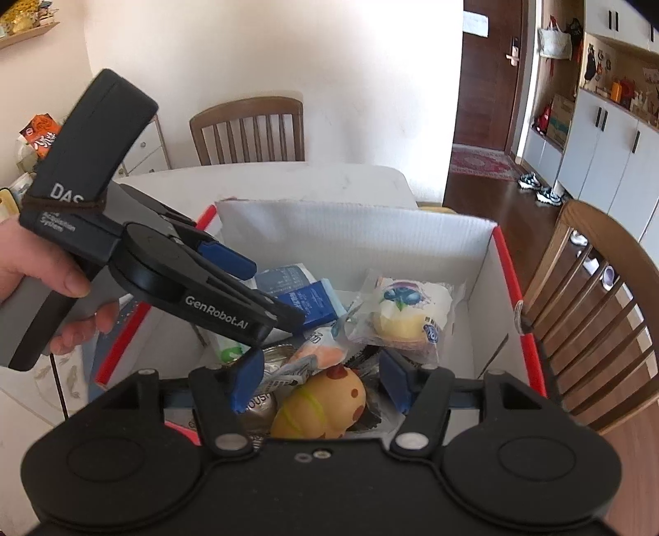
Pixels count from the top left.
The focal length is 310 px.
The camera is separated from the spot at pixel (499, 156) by 2.46 metres.
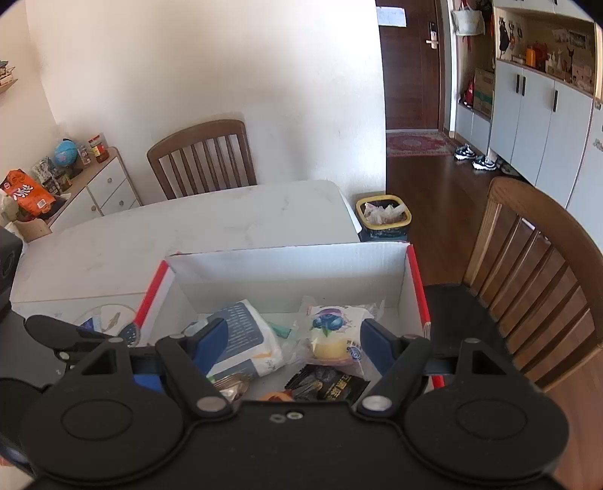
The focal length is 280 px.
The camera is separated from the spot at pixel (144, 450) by 0.04 metres.
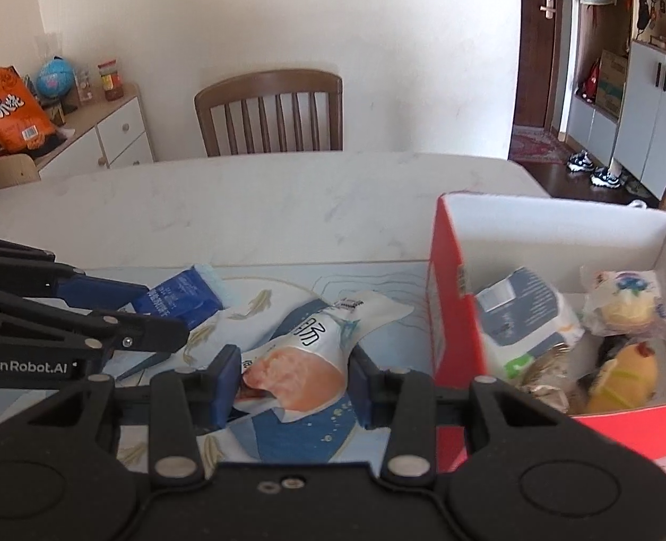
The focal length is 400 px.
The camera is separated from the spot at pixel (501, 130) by 1.25 metres.
